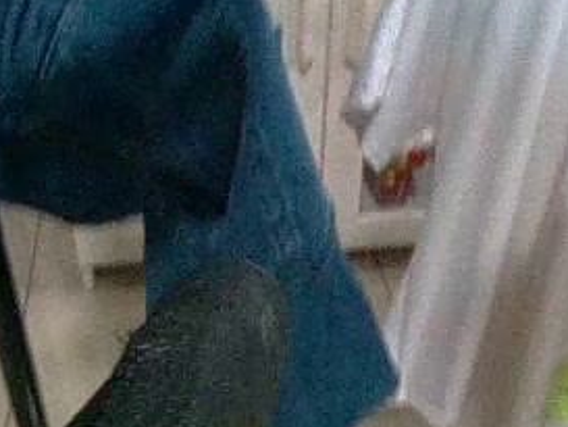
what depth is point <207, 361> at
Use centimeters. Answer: 7.6 centimeters.
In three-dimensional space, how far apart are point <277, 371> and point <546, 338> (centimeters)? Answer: 51.5 centimeters.
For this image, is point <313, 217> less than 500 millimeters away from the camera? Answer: Yes.
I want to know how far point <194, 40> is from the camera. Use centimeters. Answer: 33.3 centimeters.
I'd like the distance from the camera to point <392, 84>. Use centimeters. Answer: 59.7 centimeters.
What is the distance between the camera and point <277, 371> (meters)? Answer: 0.099 meters.
